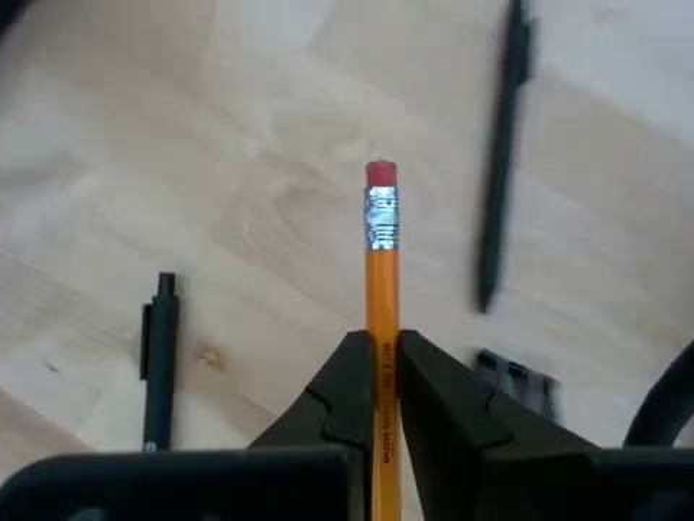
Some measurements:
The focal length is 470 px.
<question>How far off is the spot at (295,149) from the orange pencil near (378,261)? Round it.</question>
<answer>12 cm</answer>
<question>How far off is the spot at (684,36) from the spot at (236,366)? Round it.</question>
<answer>26 cm</answer>
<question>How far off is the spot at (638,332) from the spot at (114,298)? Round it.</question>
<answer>22 cm</answer>
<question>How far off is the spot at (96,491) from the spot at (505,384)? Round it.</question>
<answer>18 cm</answer>
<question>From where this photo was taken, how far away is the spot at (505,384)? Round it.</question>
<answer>19 cm</answer>
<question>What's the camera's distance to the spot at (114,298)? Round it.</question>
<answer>20 cm</answer>
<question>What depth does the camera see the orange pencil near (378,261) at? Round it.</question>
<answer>10 cm</answer>
